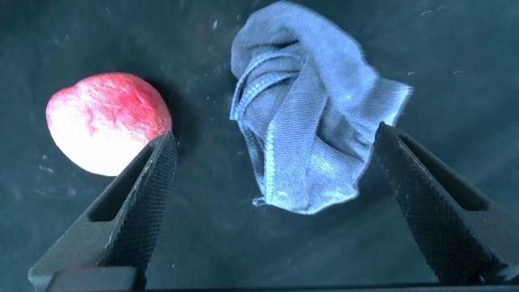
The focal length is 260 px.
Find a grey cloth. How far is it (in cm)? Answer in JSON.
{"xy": [314, 100], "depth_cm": 15.8}
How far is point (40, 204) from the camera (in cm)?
21.9
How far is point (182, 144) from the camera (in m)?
0.21
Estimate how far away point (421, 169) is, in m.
0.09
